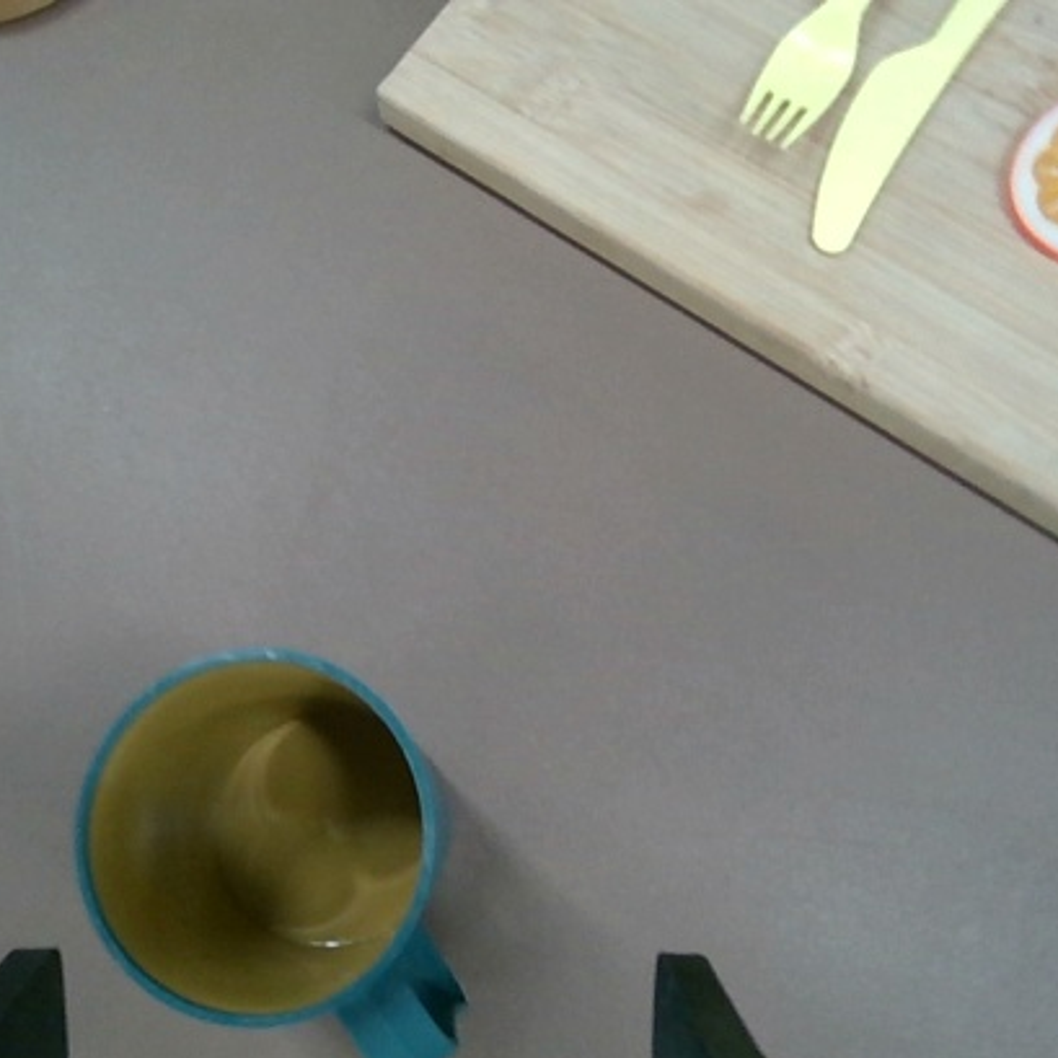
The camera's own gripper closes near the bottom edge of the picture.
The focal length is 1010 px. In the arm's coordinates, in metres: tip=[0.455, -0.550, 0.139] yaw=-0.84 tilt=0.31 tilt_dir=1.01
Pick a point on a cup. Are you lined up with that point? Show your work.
Cup: pixel (262, 829)
Going straight down, the gripper lands at: (401, 968)
Gap right in the image ≈ -0.055 m
Gap up in the image ≈ 0.033 m
Image right, in the arm's axes = (cos(yaw), sin(yaw)) = (cos(-0.84), sin(-0.84)) = (0.667, -0.745)
Image up, in the arm's axes = (-sin(yaw), cos(yaw)) = (0.745, 0.667)
Move = gap right × image right + gap up × image up = -0.055 × (0.667, -0.745) + 0.033 × (0.745, 0.667) = (-0.012, 0.063) m
Goal = tip + move = (0.455, -0.550) + (-0.012, 0.063) = (0.443, -0.487) m
Distance to move = √((-0.012)² + 0.063²) = 0.064 m
Lined up (within 0.02 m)? 0.064 ≥ 0.02, so no
